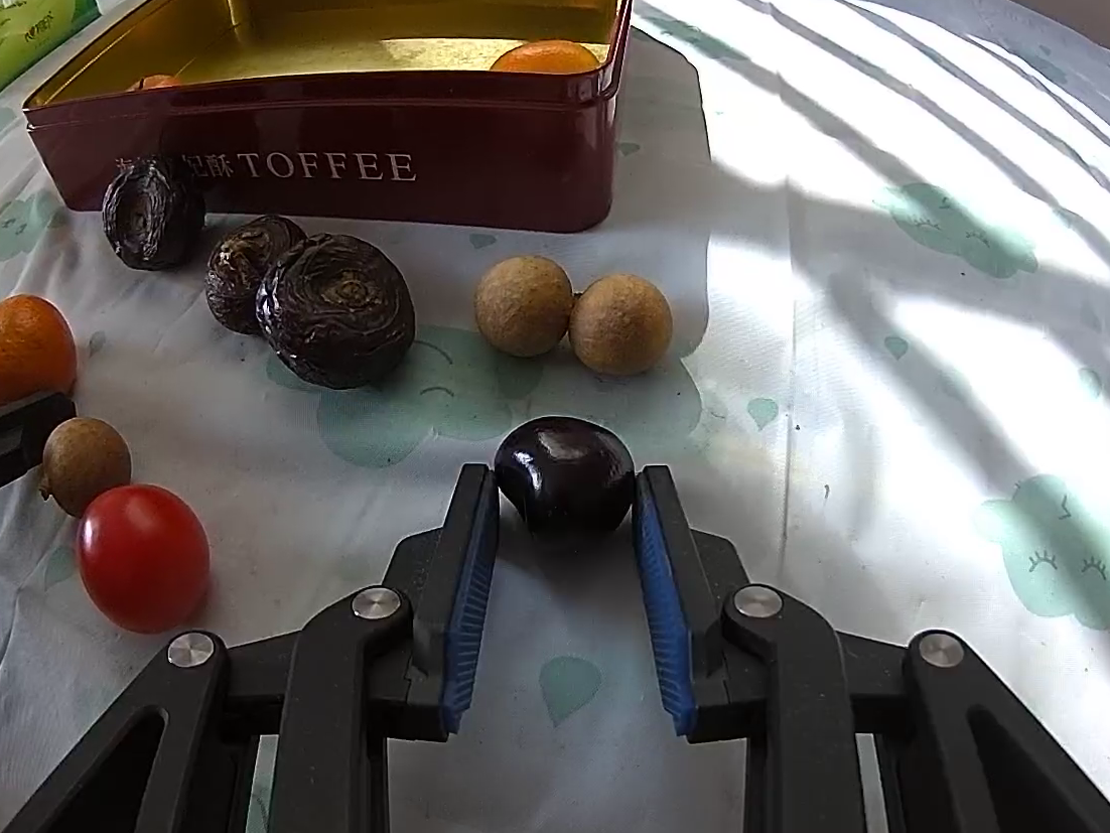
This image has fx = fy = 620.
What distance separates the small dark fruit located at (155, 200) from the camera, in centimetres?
About 16 cm

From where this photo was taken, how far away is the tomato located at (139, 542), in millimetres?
About 93 mm

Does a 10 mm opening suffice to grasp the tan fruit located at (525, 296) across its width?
No

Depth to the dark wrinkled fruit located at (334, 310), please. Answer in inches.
About 5 in

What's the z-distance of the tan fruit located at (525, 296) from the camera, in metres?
About 0.14 m

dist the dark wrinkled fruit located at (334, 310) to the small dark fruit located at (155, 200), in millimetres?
About 85 mm

